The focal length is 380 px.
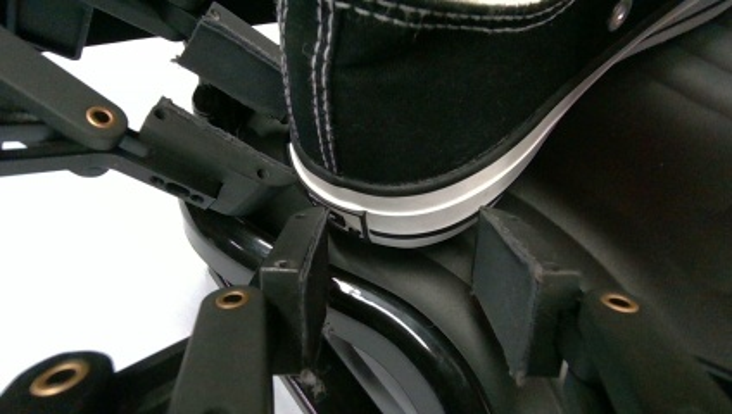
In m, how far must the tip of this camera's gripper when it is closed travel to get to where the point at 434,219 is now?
0.014

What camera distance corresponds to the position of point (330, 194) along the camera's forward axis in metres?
0.127

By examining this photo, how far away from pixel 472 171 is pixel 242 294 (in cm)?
8.5

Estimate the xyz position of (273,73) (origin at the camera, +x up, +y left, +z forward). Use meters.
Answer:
(0.046, 0.032, 0.130)

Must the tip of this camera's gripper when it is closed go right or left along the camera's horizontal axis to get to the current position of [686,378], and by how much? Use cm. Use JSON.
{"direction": "right", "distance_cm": 3.4}

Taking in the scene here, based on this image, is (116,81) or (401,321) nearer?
(401,321)

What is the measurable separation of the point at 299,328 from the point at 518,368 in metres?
0.044

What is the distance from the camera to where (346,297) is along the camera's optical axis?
9.8 cm

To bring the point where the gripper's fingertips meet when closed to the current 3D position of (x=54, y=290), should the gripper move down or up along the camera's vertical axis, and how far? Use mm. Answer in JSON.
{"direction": "down", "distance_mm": 41}

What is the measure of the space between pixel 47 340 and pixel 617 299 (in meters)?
0.253

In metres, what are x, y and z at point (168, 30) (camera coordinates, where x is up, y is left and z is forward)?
(0.058, 0.064, 0.121)

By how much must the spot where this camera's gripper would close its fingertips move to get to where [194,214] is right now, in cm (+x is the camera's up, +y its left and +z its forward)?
(0.4, 7.2, 2.5)

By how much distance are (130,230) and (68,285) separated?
0.149 ft

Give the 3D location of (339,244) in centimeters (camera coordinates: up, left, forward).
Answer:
(-1.2, 0.9, 12.3)

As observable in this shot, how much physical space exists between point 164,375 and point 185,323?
173 millimetres

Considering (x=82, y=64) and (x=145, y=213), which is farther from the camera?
(x=82, y=64)

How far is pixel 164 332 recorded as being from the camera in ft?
0.683

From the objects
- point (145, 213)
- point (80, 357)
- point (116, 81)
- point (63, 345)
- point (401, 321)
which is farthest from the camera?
point (116, 81)

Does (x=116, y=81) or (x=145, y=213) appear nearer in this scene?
(x=145, y=213)

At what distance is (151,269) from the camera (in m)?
0.230

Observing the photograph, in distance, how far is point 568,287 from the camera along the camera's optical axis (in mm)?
69

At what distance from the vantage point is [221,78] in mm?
131

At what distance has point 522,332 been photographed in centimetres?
7.4

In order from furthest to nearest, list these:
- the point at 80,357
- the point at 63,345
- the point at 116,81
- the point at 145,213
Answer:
1. the point at 116,81
2. the point at 145,213
3. the point at 63,345
4. the point at 80,357

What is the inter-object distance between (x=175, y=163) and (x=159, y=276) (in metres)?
0.166

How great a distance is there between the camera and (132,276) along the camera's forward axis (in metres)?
0.225

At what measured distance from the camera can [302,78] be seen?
3.97 inches
